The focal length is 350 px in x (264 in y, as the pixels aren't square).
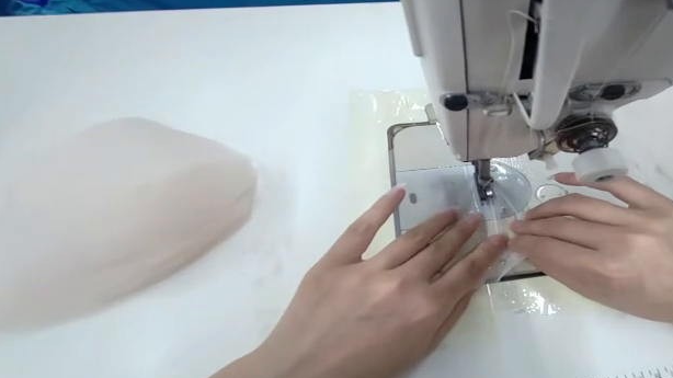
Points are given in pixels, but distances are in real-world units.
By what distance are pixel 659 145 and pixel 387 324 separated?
260 mm

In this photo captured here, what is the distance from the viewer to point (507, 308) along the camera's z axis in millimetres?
191

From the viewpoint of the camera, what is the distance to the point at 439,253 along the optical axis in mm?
196

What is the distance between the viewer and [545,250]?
0.159m

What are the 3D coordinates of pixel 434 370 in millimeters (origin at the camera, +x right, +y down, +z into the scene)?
(49, 136, 188)

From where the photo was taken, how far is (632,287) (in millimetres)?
117

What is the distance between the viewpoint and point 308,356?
0.169 metres

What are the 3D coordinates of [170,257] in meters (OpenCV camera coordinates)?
(-0.090, 0.056, 0.271)

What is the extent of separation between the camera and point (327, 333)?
170 mm

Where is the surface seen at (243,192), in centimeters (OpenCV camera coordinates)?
(-5.8, 0.4, 29.9)

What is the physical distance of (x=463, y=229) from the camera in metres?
0.216

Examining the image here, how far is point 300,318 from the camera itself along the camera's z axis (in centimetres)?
18.2

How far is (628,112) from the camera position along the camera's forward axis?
230mm
